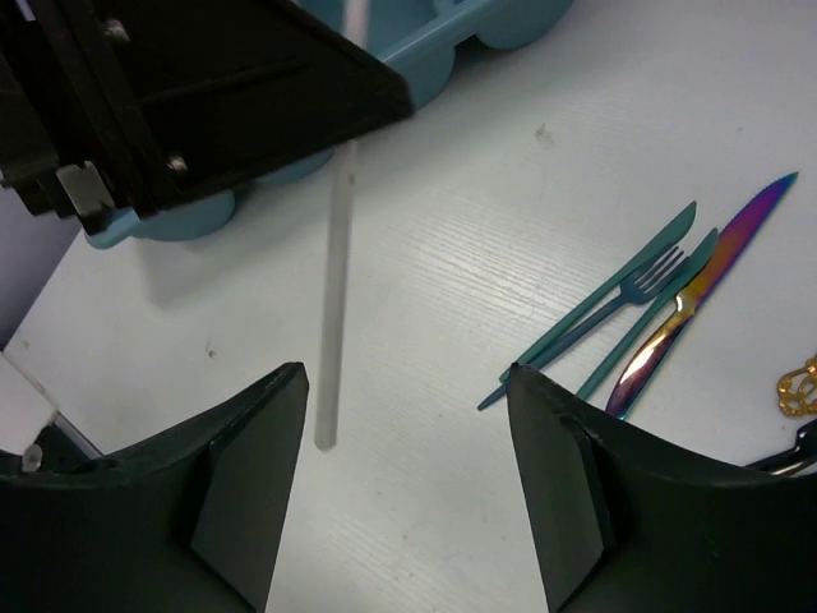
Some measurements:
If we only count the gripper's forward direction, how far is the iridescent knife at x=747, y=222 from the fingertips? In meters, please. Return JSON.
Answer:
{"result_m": 0.183}
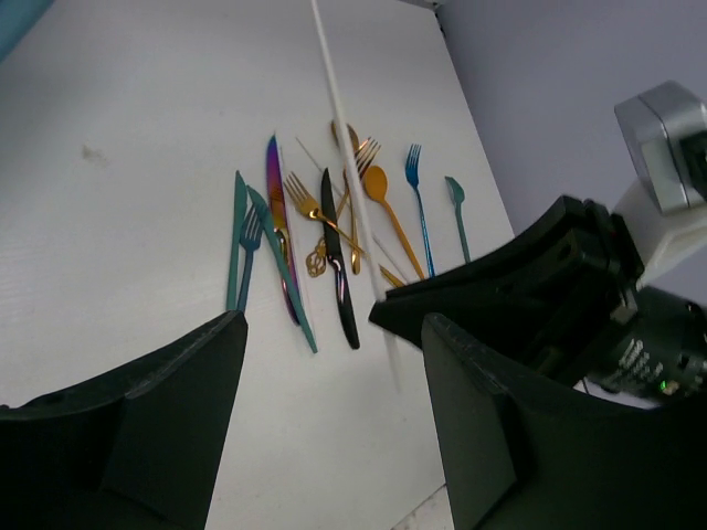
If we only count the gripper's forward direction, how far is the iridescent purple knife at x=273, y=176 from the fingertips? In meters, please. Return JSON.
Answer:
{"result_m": 0.300}
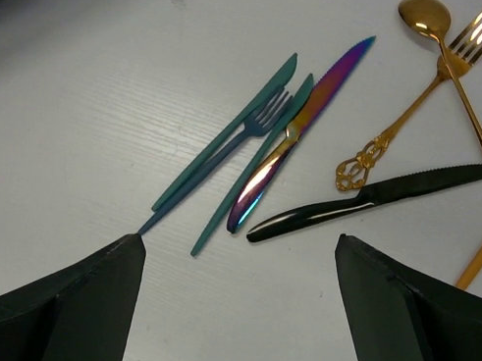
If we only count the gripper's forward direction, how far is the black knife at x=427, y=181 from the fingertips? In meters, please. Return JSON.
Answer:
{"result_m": 0.126}
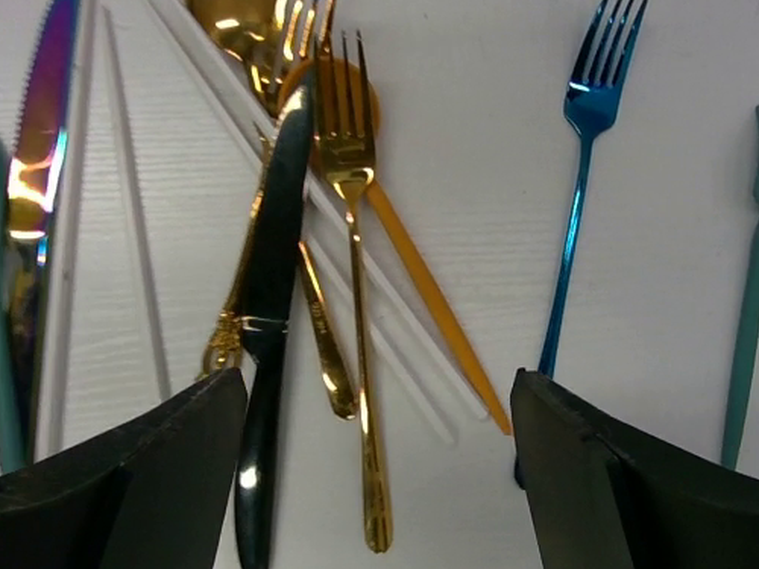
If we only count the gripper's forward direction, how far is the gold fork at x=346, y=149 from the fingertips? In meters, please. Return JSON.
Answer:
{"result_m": 0.122}
